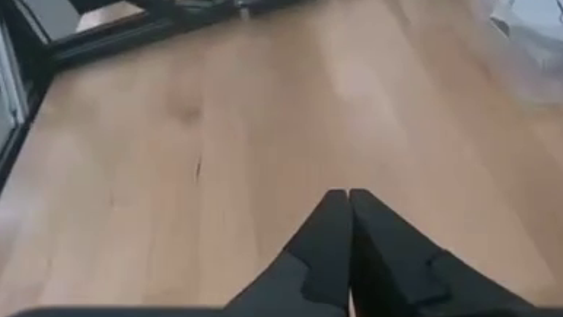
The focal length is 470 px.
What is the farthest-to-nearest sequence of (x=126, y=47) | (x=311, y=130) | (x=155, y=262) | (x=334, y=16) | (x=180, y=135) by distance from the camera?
(x=126, y=47) > (x=334, y=16) > (x=180, y=135) > (x=311, y=130) > (x=155, y=262)

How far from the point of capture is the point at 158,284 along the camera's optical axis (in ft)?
1.222

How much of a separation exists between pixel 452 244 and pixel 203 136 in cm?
27.0

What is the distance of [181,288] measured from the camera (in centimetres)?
36.4

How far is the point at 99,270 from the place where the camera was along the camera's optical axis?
39.9cm

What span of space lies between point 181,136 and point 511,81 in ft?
1.070

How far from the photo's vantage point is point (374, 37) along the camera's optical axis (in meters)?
0.529

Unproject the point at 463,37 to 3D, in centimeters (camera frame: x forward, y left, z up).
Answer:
(48.3, -19.0, 12.7)

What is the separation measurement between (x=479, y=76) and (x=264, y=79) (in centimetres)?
22.6

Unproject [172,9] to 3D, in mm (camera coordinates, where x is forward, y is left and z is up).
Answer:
(645, 148, 204)

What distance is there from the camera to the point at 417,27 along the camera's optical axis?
0.519 meters

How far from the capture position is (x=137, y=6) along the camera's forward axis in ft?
2.082

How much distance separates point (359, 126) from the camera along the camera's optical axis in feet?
1.423

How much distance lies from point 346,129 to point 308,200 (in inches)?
3.43

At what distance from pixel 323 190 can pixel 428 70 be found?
0.567 feet

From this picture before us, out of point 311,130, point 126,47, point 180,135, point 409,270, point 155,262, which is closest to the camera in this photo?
point 409,270

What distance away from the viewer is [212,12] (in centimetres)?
65.1

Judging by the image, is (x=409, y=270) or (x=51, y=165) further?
(x=51, y=165)

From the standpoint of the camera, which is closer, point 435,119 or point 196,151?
point 435,119

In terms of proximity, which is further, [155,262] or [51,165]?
[51,165]

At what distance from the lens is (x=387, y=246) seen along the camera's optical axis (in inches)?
3.10

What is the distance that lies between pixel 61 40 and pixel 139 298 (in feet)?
1.530

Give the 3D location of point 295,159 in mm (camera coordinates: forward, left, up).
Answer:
(426, -13, -1)
